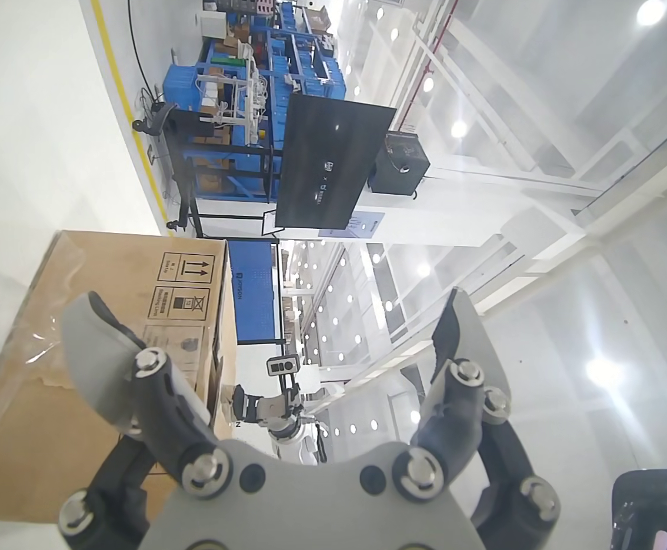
Between the box located at (37,427) and pixel (462,226), the one lying at greater depth is pixel (462,226).
Measured from the camera, pixel (248,292) is three hundred forty-seven centimetres away.
From the camera's viewpoint, the farther of pixel (528,143) and pixel (113,400) is pixel (528,143).
Along the camera's viewing axis, pixel (103,28) is one hundred twenty-eight centimetres out.
The image puts pixel (246,506) at a depth of five centimetres.
The range from the camera to pixel (219,22) is three hundred seventy-two centimetres.
